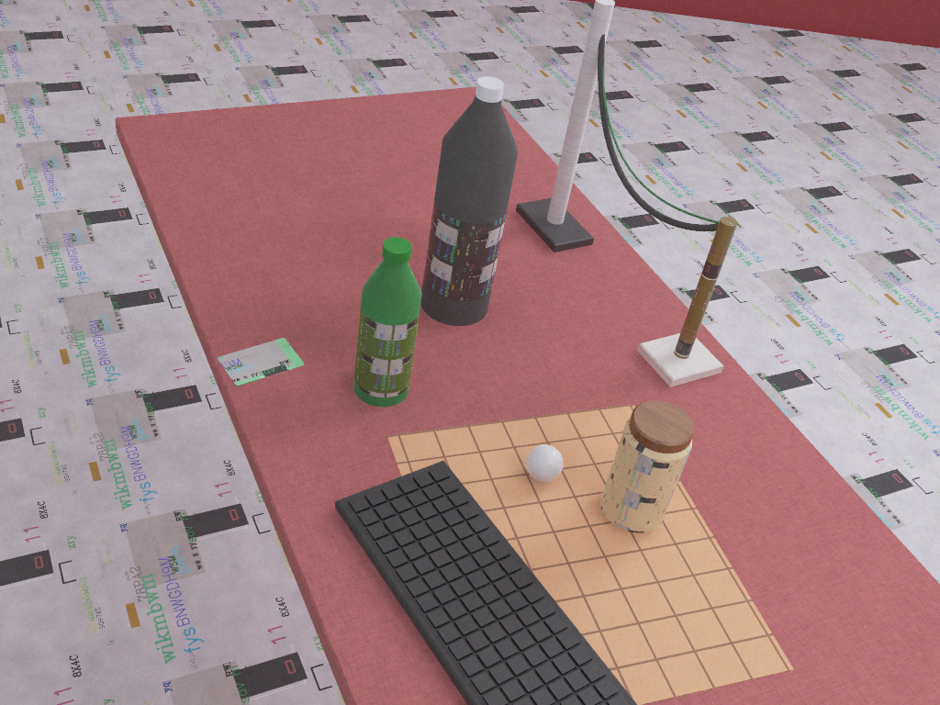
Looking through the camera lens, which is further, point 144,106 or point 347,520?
point 144,106

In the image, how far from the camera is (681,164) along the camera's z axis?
3.077 metres

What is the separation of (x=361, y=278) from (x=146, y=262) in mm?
1179

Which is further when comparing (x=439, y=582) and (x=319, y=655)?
(x=319, y=655)

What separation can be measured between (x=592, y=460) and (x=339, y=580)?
327mm

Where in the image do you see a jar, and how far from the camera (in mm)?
(647,465), 1030 mm

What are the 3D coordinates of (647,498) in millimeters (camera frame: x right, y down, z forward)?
(179, 148, 1058)

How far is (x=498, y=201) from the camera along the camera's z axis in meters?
1.214

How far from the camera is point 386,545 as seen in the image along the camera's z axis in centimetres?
102.0

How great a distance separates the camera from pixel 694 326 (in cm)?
127.6

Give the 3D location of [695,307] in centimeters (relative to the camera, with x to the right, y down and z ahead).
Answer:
(27.1, -5.5, 125.9)

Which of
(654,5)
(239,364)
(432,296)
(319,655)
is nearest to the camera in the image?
(239,364)

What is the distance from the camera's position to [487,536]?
1046mm

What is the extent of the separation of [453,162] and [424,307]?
0.221 meters

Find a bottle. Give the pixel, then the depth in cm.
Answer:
(387, 328), 111.6 cm

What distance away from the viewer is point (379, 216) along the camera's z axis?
58.39 inches

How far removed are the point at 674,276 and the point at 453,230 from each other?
1.498 m

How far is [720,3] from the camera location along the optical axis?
3936mm

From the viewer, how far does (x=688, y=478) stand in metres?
1.173
